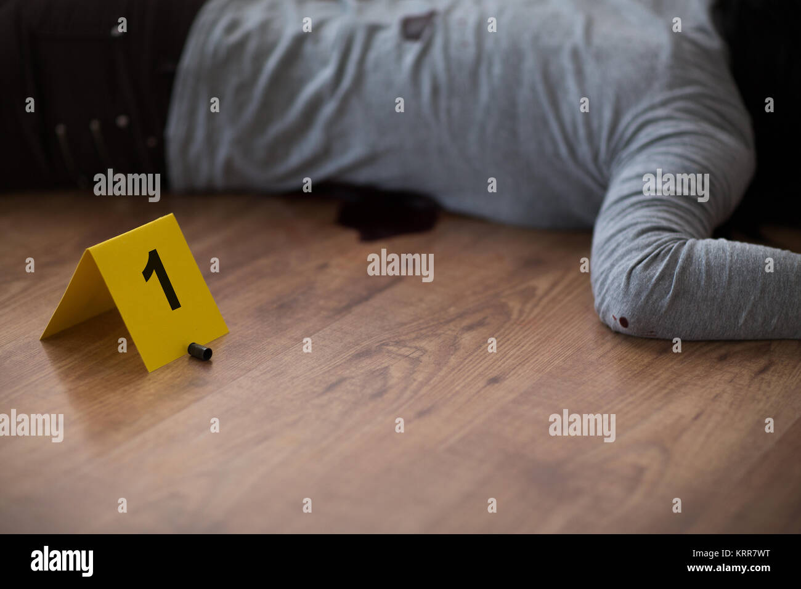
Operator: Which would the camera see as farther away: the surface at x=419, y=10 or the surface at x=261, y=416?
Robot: surface at x=419, y=10
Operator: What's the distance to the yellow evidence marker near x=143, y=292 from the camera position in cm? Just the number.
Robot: 99.4
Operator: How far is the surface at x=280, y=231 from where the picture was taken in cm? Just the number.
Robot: 123.8
